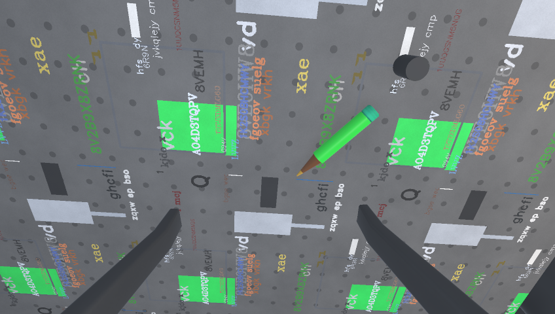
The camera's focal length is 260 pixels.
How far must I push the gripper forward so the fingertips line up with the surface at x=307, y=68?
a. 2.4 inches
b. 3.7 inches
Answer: b
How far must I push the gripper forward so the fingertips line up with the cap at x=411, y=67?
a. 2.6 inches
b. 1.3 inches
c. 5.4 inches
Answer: a
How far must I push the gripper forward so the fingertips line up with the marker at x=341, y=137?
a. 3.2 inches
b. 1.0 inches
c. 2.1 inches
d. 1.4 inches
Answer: a
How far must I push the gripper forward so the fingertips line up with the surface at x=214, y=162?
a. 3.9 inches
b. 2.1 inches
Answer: a
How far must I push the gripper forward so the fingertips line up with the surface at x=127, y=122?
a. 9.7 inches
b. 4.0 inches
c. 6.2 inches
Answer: b
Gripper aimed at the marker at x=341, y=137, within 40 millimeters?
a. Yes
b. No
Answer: b
